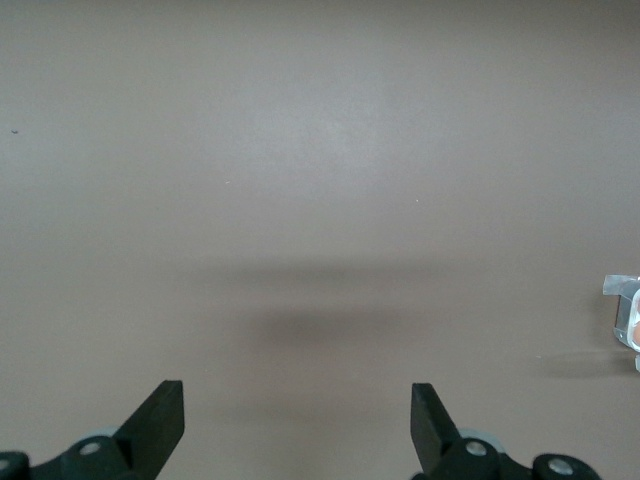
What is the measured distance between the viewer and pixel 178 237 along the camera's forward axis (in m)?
0.572

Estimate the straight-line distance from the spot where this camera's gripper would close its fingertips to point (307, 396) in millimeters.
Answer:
476

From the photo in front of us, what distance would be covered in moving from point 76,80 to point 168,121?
0.458 feet

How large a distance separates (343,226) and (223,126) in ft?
0.729

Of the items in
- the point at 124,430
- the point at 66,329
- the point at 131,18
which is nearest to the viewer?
the point at 124,430

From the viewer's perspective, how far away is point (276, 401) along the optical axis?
1.994 feet

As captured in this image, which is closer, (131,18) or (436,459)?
(436,459)

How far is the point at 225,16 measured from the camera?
1.724ft

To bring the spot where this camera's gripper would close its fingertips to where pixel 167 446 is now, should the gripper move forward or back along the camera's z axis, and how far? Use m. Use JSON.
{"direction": "back", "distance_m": 0.030}

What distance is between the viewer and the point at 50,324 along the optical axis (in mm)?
593

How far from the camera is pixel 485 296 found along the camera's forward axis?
1.901 feet

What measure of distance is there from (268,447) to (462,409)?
31.5 cm

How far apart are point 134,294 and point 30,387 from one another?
0.234 m

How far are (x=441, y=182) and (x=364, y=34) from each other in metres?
0.230

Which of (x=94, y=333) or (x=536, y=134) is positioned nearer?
(x=536, y=134)

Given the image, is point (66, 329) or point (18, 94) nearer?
point (18, 94)

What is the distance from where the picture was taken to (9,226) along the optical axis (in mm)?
571

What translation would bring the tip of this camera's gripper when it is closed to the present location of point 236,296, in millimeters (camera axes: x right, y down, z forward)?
(-120, 16, 419)

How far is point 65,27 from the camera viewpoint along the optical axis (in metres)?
0.530

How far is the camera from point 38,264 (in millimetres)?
580

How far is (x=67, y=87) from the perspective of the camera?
54.1 centimetres

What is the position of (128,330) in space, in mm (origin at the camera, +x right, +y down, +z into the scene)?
(-300, 133, 594)

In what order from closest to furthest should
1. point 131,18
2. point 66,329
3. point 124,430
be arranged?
point 124,430
point 131,18
point 66,329

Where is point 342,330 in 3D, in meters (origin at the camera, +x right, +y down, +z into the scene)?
(0.029, 0.131, 0.590)

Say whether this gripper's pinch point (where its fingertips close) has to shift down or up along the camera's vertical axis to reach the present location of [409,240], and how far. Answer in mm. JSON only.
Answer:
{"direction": "up", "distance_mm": 68}

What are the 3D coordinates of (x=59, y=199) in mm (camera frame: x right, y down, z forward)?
(-388, -66, 565)

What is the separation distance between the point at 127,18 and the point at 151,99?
4.34 inches
